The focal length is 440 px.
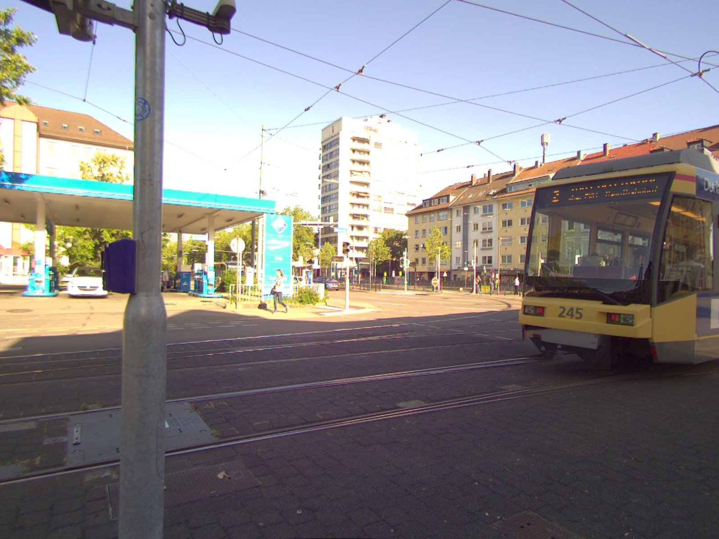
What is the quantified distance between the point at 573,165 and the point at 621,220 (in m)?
3.99

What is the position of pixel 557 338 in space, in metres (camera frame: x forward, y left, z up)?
(6.13, -2.66, -0.90)

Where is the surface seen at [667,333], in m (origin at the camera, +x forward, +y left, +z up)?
(6.12, -4.10, -0.83)

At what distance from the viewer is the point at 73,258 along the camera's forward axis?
46.2 metres

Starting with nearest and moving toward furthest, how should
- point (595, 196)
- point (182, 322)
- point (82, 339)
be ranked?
point (595, 196)
point (82, 339)
point (182, 322)

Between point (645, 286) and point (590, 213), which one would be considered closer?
point (645, 286)

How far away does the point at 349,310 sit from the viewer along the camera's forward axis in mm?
17735

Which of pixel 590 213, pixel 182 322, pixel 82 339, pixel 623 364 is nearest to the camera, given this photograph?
pixel 623 364

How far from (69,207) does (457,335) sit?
2440 cm

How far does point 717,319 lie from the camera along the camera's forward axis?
23.0 feet

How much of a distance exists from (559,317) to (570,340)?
15.8 inches

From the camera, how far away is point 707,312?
6.79 metres

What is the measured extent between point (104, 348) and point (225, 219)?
23.2m

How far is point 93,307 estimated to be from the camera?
51.3ft

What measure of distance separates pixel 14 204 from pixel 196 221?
1040 centimetres

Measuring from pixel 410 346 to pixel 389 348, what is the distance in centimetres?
49

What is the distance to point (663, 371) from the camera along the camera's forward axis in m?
6.65

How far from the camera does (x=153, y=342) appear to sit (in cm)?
810

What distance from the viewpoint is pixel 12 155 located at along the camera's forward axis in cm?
4627

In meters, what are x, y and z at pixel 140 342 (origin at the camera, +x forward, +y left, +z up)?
(8.22, 4.18, -1.33)

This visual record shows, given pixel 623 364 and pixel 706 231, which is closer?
pixel 706 231

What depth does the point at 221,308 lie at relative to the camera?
16.4 m

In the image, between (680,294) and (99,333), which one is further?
(99,333)
